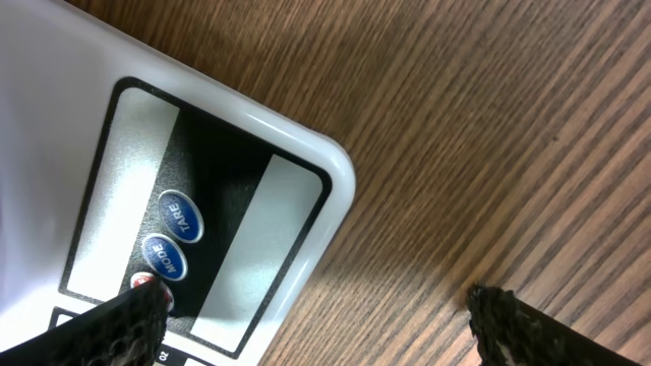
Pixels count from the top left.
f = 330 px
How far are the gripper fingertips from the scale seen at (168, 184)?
53 millimeters
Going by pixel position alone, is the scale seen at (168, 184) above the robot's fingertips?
yes
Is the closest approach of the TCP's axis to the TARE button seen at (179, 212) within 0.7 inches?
no
